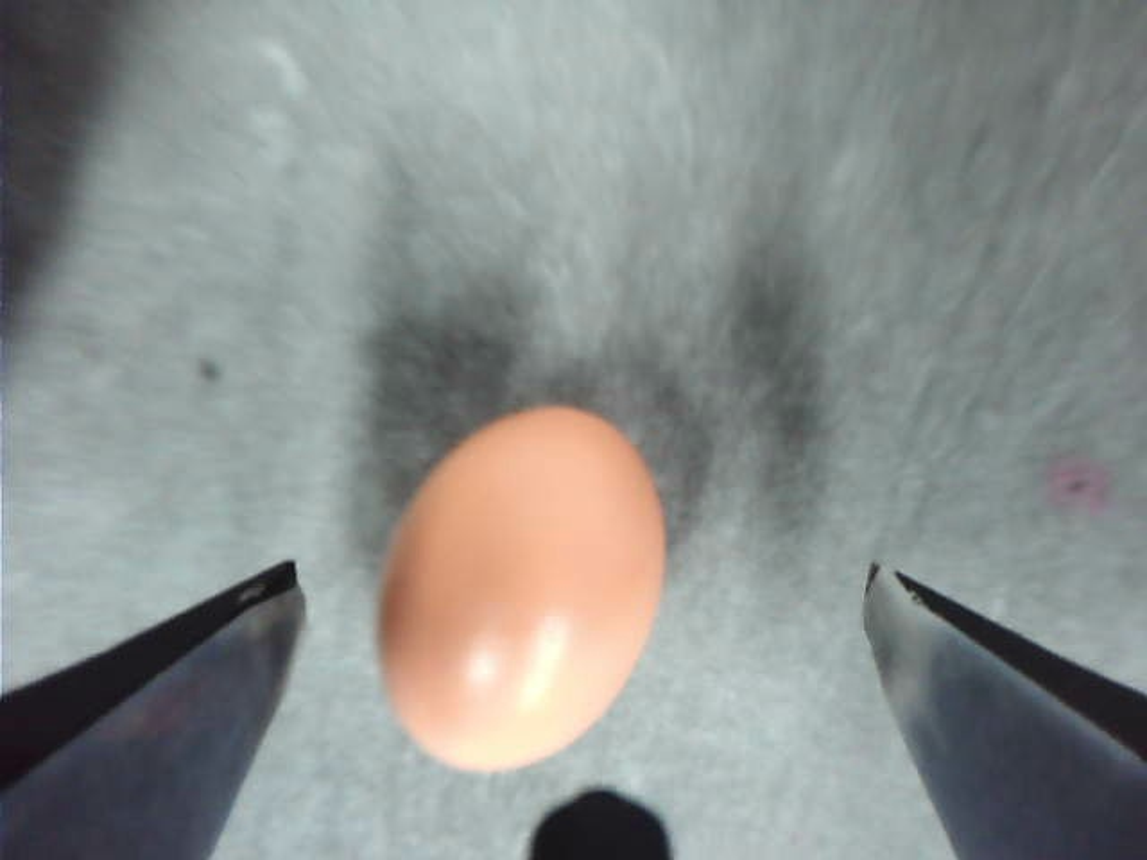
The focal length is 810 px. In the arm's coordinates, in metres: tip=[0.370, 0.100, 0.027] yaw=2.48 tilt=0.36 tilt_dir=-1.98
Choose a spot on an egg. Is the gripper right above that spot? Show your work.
Egg: at (524, 584)
Spot straight below the gripper: (587, 583)
Error right in the picture ≈ -0.007 m
Error up in the picture ≈ 0.003 m
Picture right, in the arm's axes = (cos(yaw), sin(yaw)) = (cos(2.48), sin(2.48)) = (-0.789, 0.614)
Picture up, in the arm's axes = (-sin(yaw), cos(yaw)) = (-0.614, -0.789)
Move = error right * picture right + error up * picture up = -0.007 * (-0.789, 0.614) + 0.003 * (-0.614, -0.789) = (0.004, -0.007) m
Target = tip + move = (0.370, 0.100) + (0.004, -0.007) = (0.374, 0.093) m
Length of the move = sqrt(0.004^2 + (-0.007)^2) = 0.008 m
Lined up (within 0.02 m)? 0.008 < 0.02, so yes
